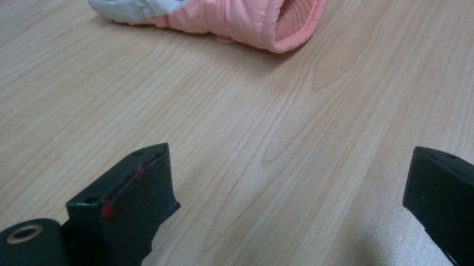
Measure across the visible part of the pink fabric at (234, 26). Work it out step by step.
Real size ~ 12.4 cm
Edge pixels: (158, 26), (316, 26)
Apparent size = 316 - 158 = 158 px
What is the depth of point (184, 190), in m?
0.14
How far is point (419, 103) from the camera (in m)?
0.15
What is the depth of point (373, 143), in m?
0.14
